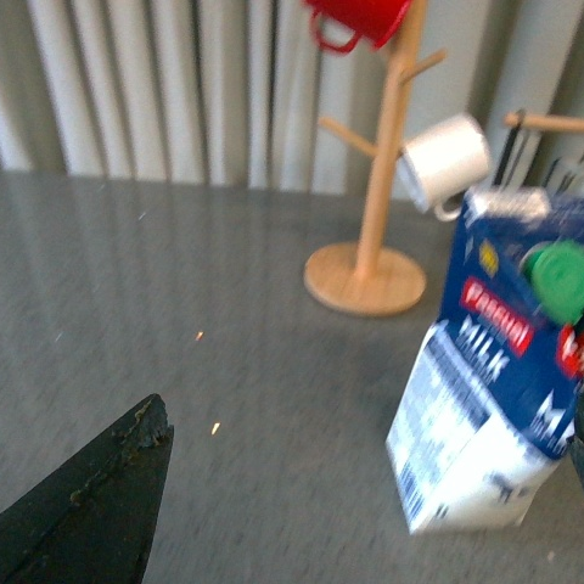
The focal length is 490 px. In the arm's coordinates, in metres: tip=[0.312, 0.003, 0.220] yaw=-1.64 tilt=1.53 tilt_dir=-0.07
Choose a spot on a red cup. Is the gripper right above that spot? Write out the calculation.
Red cup: at (361, 18)
Where the gripper would land: below the picture
Gap right in the picture: about 0.016 m
Gap up in the picture: about 0.334 m
Picture right, in the arm's axes = (cos(yaw), sin(yaw)) = (cos(-1.64), sin(-1.64)) = (-0.069, -0.998)
Picture up, in the arm's axes = (-sin(yaw), cos(yaw)) = (0.998, -0.069)
Move = gap right * picture right + gap up * picture up = 0.016 * (-0.069, -0.998) + 0.334 * (0.998, -0.069) = (0.332, -0.039) m
New position = tip + move = (0.312, 0.003) + (0.332, -0.039) = (0.644, -0.036) m
Distance to move = sqrt(0.332^2 + (-0.039)^2) = 0.334 m
Lined up (within 0.02 m)? 0.334 >= 0.02, so no
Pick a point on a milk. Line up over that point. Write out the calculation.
Milk: at (501, 364)
Where the gripper would land: below the picture
Gap right in the picture: about 0.090 m
Gap up in the picture: about 0.110 m
Picture right, in the arm's axes = (cos(yaw), sin(yaw)) = (cos(-1.64), sin(-1.64)) = (-0.069, -0.998)
Picture up, in the arm's axes = (-sin(yaw), cos(yaw)) = (0.998, -0.069)
Move = gap right * picture right + gap up * picture up = 0.090 * (-0.069, -0.998) + 0.110 * (0.998, -0.069) = (0.104, -0.097) m
New position = tip + move = (0.312, 0.003) + (0.104, -0.097) = (0.416, -0.094) m
Distance to move = sqrt(0.104^2 + (-0.097)^2) = 0.142 m
Already lined up (within 0.02 m)? 0.142 >= 0.02, so no
